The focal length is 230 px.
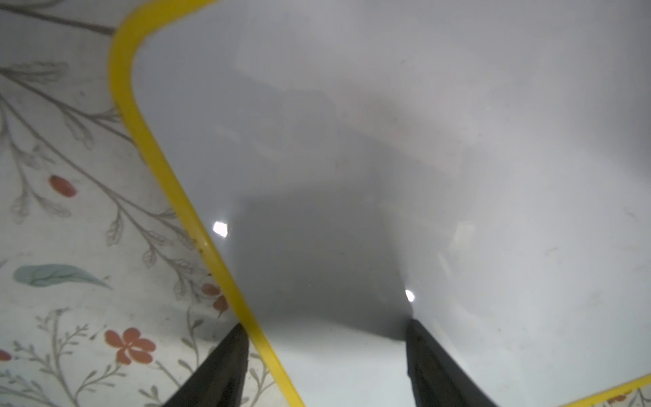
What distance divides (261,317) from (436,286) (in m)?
0.074

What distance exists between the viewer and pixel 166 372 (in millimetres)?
101

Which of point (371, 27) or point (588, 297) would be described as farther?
point (588, 297)

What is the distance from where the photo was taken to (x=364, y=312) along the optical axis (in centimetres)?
9.7

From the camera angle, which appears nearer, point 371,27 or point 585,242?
point 371,27

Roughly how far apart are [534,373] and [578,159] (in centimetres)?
9.8

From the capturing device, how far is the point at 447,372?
0.067 m

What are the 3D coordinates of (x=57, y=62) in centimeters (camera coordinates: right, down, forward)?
(-7.7, -3.8, 6.6)

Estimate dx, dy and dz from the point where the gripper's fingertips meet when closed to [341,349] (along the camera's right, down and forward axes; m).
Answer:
(0.007, 0.011, 0.007)

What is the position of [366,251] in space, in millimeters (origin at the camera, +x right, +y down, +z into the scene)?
(16, 17, 88)

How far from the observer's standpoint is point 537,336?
0.340 ft

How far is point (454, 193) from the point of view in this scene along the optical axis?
0.265 ft

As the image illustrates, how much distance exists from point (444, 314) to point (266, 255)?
8.0cm

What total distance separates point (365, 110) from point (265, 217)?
0.048 meters

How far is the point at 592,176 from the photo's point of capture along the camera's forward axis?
0.081m

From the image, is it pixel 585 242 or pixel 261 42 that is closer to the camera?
pixel 261 42

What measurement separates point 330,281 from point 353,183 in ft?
0.128

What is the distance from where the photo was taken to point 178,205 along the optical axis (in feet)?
0.262

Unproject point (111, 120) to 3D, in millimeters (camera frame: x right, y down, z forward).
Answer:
(-67, -24, 71)

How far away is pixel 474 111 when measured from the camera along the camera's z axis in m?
0.073

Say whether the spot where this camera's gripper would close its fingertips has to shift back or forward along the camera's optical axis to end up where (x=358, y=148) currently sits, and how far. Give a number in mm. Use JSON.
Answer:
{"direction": "back", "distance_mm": 19}

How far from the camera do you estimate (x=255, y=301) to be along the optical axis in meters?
0.093

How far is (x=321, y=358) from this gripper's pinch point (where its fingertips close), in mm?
17

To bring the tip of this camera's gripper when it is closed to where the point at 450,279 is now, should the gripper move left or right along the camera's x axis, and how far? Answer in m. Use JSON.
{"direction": "right", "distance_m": 0.051}
